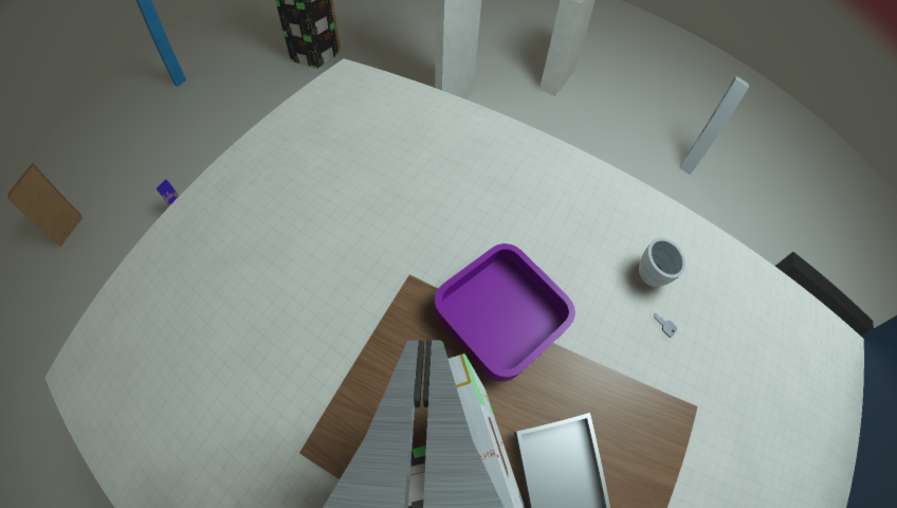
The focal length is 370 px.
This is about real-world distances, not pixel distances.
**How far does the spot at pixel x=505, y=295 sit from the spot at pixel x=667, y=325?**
About 214 mm

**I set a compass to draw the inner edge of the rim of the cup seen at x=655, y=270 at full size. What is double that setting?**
About 48 mm

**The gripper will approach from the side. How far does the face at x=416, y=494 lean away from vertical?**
About 90 deg

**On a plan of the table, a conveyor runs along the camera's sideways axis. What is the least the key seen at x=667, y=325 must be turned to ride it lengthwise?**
About 49 deg

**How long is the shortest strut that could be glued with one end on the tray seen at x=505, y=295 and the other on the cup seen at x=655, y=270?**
About 116 mm

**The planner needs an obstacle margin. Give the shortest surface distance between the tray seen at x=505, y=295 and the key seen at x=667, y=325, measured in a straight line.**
About 120 mm

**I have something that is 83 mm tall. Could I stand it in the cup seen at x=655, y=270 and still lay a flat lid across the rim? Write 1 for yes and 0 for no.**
0

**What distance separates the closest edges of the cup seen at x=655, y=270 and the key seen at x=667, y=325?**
About 35 mm

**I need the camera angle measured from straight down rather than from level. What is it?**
About 30 deg

